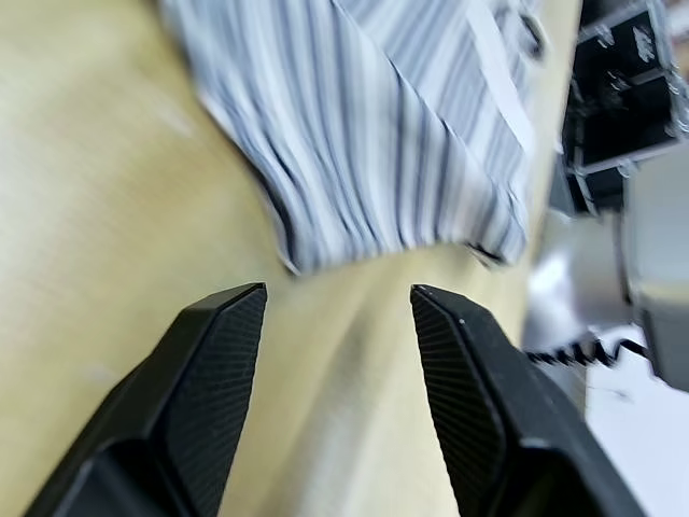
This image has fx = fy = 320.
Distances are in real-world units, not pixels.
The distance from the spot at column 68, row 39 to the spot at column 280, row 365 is 9.3 cm.
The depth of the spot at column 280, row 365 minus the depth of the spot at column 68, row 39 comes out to 3.2 cm.
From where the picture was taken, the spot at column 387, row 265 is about 13.5 cm away.
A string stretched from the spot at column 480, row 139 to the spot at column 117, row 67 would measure 17.4 cm.
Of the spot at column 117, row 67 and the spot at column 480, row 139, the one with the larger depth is the spot at column 480, row 139.
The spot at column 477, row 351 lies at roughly 6.1 cm from the camera.
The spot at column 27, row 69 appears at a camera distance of 6.2 cm.
